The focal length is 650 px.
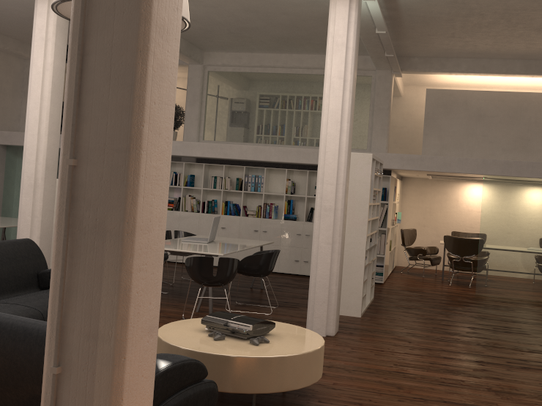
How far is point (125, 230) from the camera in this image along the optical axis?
9.70 ft

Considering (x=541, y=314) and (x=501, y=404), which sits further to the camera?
(x=541, y=314)

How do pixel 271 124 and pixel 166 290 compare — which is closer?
pixel 166 290

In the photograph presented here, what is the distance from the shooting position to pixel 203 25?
13.7 meters

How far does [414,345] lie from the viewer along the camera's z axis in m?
8.90

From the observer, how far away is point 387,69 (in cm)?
1504

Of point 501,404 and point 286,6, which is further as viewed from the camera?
point 286,6

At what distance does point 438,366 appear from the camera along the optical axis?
25.8ft

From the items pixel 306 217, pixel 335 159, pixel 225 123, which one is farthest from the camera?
pixel 225 123

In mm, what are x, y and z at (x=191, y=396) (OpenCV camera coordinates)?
(-545, 1329, 4536)

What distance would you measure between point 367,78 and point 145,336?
13.2 metres

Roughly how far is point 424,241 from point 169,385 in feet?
50.5

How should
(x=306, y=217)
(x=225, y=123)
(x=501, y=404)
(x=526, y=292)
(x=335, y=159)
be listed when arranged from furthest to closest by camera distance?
(x=225, y=123)
(x=306, y=217)
(x=526, y=292)
(x=335, y=159)
(x=501, y=404)

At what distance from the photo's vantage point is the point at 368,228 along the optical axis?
11.3 meters

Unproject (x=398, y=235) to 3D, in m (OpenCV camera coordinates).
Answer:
(3.66, 0.93, 18.64)

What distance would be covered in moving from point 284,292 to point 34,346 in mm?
9111

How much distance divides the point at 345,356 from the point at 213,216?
27.0 feet

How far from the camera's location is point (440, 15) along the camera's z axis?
1147 cm

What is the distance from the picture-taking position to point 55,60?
10.3 meters

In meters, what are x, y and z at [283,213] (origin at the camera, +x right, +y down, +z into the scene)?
(0.31, 0.24, 15.36)

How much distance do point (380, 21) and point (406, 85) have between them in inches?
337

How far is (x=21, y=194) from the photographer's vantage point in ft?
34.1

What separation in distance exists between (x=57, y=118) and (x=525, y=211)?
383 inches
